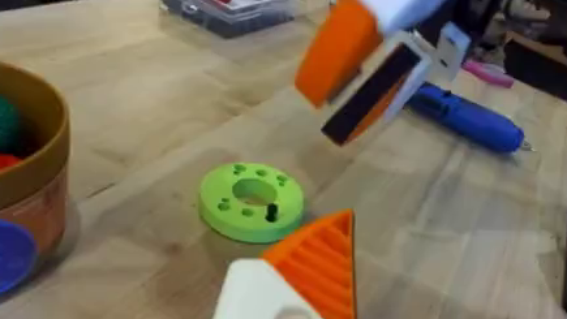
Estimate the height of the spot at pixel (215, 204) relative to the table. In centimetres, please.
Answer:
Its height is 1.9 centimeters.
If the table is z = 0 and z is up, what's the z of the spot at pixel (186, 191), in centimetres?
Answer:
It's 0.0 centimeters up.
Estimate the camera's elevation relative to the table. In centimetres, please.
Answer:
It's 27.0 centimeters up.
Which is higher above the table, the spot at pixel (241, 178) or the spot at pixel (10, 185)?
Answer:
The spot at pixel (10, 185) is higher.
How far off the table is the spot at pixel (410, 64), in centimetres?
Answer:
Its height is 16.5 centimeters.
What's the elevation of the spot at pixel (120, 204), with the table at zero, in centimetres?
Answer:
It's 0.0 centimeters up.
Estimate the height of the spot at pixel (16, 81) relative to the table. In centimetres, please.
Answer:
Its height is 9.3 centimeters.
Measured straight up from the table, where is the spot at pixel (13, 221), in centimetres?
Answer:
It's 6.5 centimeters up.
